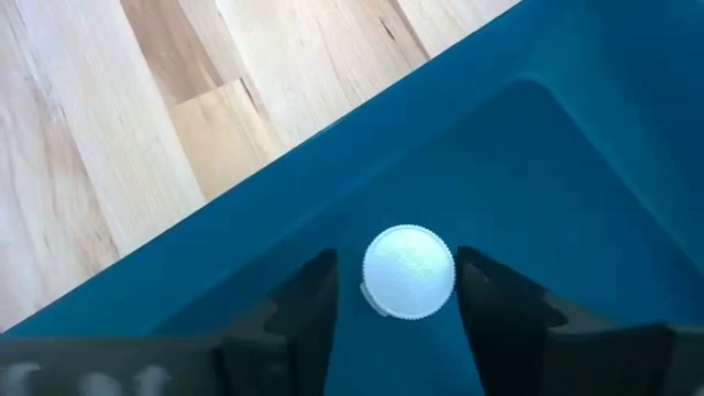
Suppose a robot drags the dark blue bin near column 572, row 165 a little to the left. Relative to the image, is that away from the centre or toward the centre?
toward the centre
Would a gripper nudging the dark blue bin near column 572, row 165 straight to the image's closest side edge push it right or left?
right
